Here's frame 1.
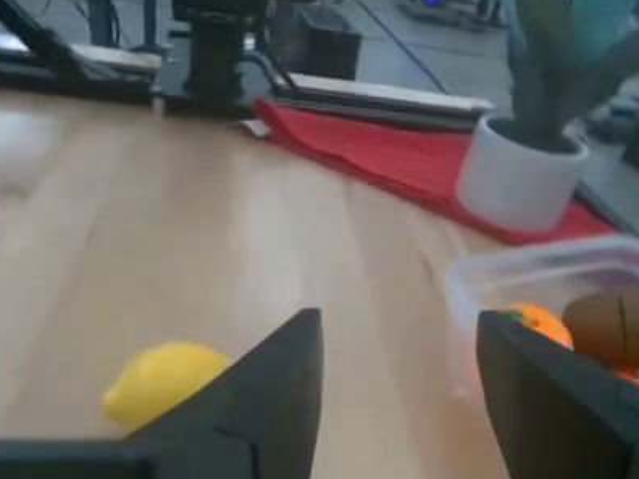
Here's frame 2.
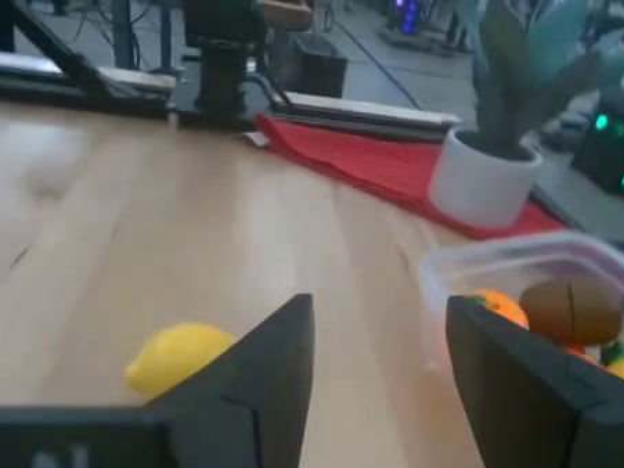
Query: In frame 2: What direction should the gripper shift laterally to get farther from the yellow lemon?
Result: Right
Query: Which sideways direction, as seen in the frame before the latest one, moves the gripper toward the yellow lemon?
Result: Left
